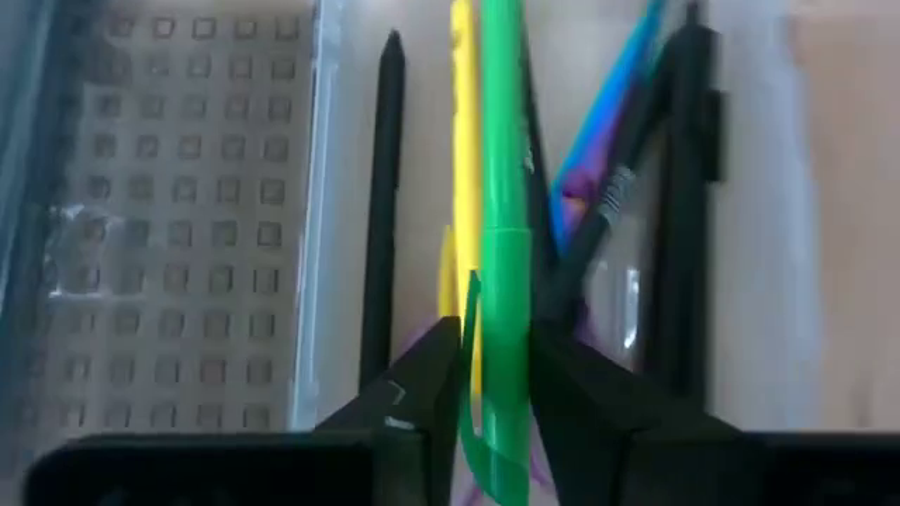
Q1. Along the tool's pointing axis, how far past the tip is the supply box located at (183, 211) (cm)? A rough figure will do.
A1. I'd say 9cm.

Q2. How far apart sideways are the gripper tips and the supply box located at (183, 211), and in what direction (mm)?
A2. Estimate: 126mm left.

